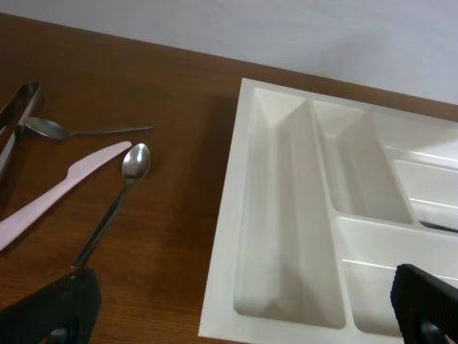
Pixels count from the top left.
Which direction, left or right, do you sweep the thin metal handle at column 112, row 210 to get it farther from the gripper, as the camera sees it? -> Left.
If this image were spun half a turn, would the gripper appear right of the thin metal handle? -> No.
